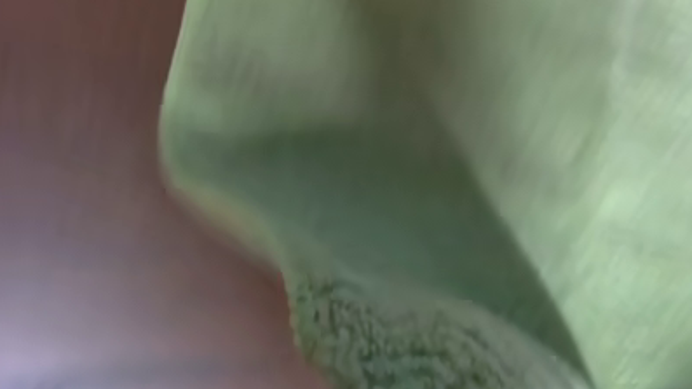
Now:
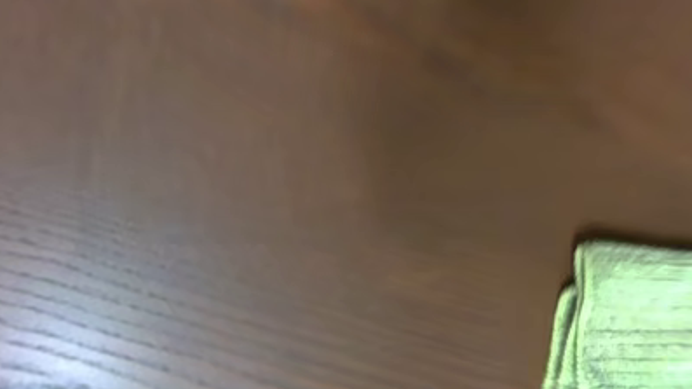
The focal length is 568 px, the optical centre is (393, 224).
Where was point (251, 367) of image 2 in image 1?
[168, 289]
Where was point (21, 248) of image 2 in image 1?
out of view
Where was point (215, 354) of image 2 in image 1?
[110, 274]
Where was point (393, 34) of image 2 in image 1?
out of view
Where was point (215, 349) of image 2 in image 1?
[109, 267]
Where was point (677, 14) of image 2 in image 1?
out of view
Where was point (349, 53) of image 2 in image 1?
out of view
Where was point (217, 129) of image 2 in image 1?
out of view
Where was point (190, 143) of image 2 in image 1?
out of view
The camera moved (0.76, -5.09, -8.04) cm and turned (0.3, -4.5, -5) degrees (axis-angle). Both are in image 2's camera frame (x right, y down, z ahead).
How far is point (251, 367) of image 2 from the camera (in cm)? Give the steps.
In image 1: (168, 289)
Lens distortion: small
With the camera's turn undone = (168, 289) rotated by (-0.3, 4.5, 5) degrees = (213, 273)
Shift in y = 273 - 367 = -94 px
Pixels from centre = 273 - 224 = 49 px
Depth = (focal length × move down - pixels from centre × move ahead) / shift = (568 × (-5.09) - 49 × (-8.04)) / (-94) = (-2891.12 - (-393.96)) / (-94) = -2497.16 / (-94) = 26.6 cm
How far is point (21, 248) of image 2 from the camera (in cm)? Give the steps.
In image 1: out of view, so can't triangulate
Depth ≈ 24.0 cm
